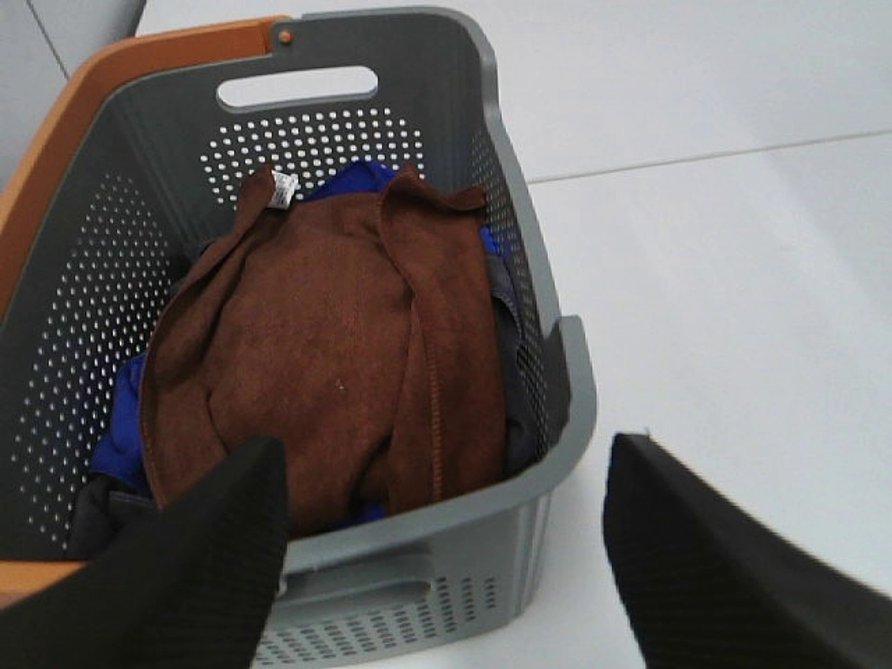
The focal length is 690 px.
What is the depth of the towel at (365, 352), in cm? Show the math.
Physical size: about 18.8 cm
Edge pixels: (151, 352), (499, 352)
Size in the image = 499 - 151 = 348 px
Distance = focal length * physical size / size in the image = 690 * 18.8 / 348 = 37.3 cm
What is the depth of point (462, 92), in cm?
47.7
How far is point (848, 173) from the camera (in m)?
0.621
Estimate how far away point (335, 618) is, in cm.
29.0
